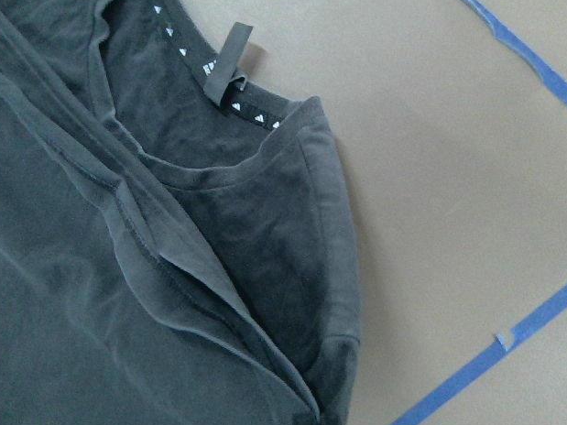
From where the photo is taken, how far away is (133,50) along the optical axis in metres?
0.310

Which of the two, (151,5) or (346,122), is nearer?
(346,122)

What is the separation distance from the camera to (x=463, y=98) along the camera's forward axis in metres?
0.265

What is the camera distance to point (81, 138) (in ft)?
0.986

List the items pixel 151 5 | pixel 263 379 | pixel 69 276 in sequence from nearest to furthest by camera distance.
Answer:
pixel 263 379, pixel 69 276, pixel 151 5

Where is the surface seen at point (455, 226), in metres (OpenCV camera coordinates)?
(0.106, 0.009, 0.262)

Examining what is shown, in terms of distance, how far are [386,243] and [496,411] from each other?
0.117 meters

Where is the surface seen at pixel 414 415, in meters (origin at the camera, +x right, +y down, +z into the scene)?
(0.080, 0.124, 0.259)

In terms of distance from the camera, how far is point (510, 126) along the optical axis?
25.8cm

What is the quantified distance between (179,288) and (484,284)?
0.183 meters

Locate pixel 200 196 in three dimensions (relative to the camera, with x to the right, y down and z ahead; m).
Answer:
(-0.056, -0.011, 0.284)

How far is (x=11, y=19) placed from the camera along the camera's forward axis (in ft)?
1.088

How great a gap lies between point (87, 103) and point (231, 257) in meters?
0.161

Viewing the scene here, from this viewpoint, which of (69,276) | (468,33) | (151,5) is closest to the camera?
(468,33)

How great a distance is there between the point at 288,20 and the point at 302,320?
200 millimetres

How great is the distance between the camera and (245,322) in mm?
244

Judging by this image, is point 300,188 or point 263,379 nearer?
point 263,379

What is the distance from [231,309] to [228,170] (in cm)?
9.3

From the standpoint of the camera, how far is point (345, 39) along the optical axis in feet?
0.924

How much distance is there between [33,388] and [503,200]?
13.08 inches

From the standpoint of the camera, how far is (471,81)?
264mm

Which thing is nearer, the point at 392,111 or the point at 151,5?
the point at 392,111

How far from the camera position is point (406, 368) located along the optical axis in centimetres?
26.3
